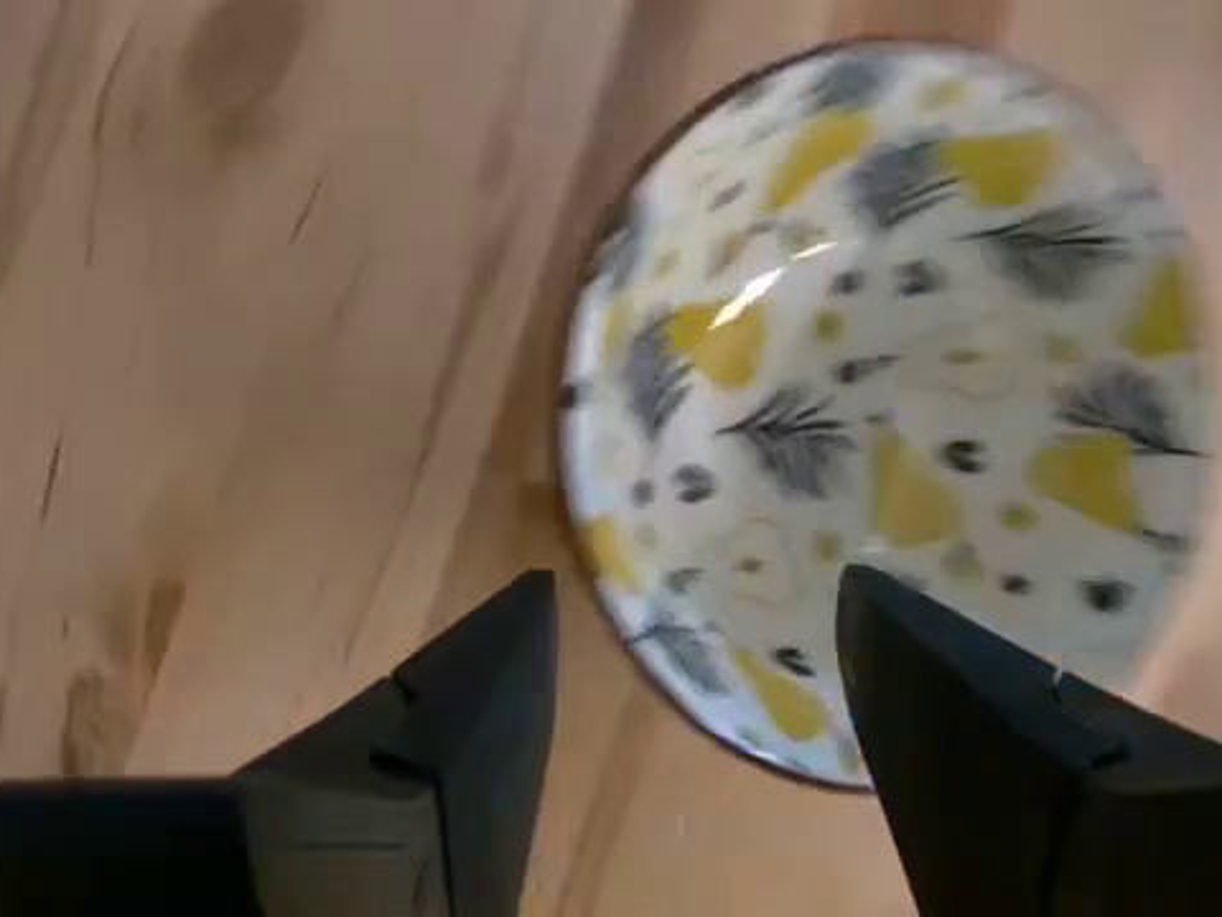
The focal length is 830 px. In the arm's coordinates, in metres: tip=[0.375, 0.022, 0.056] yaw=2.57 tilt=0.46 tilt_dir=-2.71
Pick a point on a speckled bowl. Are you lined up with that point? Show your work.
Speckled bowl: pixel (894, 383)
Spot straight below the gripper: (596, 557)
Offset right in the picture ≈ 0.069 m
Offset up in the picture ≈ 0.039 m
Picture right, in the arm's axes = (cos(yaw), sin(yaw)) = (cos(2.57), sin(2.57)) = (-0.841, 0.541)
Picture up, in the arm's axes = (-sin(yaw), cos(yaw)) = (-0.541, -0.841)
Move = offset right · picture right + offset up · picture up = 0.069 · (-0.841, 0.541) + 0.039 · (-0.541, -0.841) = (-0.079, 0.005) m
Target = tip + move = (0.375, 0.022) + (-0.079, 0.005) = (0.296, 0.027) m
Length of the move = √((-0.079)² + 0.005²) = 0.079 m
Lined up (within 0.02 m)? 0.079 ≥ 0.02, so no
